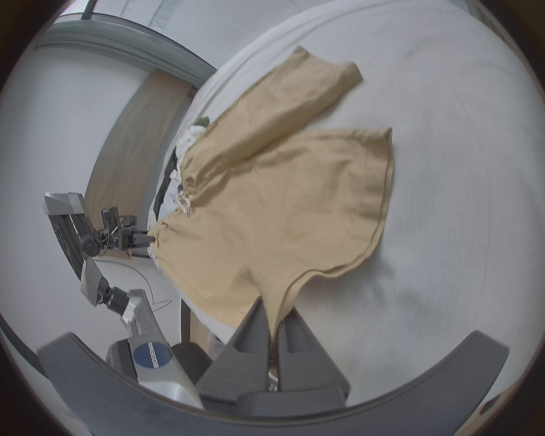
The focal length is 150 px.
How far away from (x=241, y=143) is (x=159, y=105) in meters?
1.25

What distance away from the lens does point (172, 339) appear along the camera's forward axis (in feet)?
3.11

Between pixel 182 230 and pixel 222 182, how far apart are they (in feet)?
0.46

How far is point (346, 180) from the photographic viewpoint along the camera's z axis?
135 millimetres

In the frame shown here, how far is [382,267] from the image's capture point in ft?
0.33

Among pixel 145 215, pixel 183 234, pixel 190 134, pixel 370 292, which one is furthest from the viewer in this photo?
pixel 145 215

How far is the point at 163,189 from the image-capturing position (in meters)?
0.52

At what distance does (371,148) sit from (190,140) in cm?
54.8

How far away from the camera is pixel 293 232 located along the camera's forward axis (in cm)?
15.7

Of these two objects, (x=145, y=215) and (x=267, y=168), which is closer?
(x=267, y=168)

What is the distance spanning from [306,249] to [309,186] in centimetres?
6.8

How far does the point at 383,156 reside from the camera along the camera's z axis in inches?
4.38

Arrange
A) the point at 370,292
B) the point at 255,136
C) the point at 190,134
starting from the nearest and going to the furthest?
the point at 370,292 < the point at 255,136 < the point at 190,134

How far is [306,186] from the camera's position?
0.520ft

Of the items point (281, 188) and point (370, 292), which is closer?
point (370, 292)

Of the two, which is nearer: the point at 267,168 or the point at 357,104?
the point at 357,104

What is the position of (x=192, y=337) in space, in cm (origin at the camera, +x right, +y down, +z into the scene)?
(-75.4, 112.7, 106.3)

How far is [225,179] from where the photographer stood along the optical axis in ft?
0.88

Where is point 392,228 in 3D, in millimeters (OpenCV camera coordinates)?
(100, 8, 102)

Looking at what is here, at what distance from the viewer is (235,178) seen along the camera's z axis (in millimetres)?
256

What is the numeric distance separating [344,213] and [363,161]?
2.21 inches

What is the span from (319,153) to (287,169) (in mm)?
46

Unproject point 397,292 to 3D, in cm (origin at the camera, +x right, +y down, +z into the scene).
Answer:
(10.1, 6.0, 8.9)
